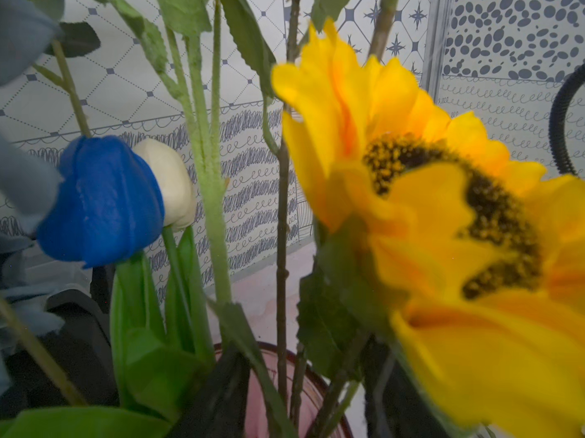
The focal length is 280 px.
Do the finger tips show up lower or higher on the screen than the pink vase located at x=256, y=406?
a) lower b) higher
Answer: b
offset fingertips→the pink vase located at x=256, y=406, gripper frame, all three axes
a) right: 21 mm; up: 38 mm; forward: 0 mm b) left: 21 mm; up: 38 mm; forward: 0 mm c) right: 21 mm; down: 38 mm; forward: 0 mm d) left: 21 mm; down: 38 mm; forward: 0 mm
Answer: d
